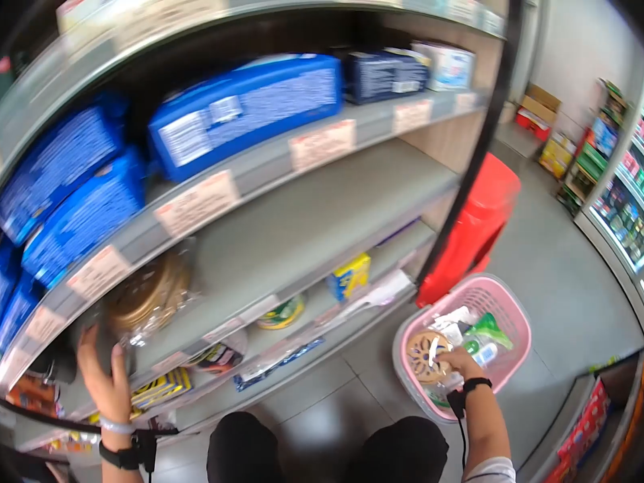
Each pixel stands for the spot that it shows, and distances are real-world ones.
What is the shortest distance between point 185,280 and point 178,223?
183 mm

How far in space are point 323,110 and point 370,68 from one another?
70 millimetres

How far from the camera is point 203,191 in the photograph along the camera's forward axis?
0.149m

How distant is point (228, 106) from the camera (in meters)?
0.140

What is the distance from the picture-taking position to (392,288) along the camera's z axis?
0.641 m

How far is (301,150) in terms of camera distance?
6.99 inches

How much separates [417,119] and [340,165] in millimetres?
230

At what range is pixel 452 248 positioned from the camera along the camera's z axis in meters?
0.598

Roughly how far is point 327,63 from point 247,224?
0.862 ft

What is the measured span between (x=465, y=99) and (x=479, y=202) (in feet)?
1.109

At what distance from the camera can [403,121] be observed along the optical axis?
21.4 cm

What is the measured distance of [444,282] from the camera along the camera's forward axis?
694 mm

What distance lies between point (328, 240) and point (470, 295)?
592mm

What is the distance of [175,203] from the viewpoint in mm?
142

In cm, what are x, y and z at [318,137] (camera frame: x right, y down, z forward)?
(-0.3, -7.8, 17.6)

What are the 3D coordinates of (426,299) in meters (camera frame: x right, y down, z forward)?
(0.352, 0.193, 0.767)

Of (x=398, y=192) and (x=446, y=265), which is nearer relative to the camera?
(x=398, y=192)

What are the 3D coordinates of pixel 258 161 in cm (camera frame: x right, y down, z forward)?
(-4.4, -5.6, 16.3)

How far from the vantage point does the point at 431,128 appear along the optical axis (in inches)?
16.22
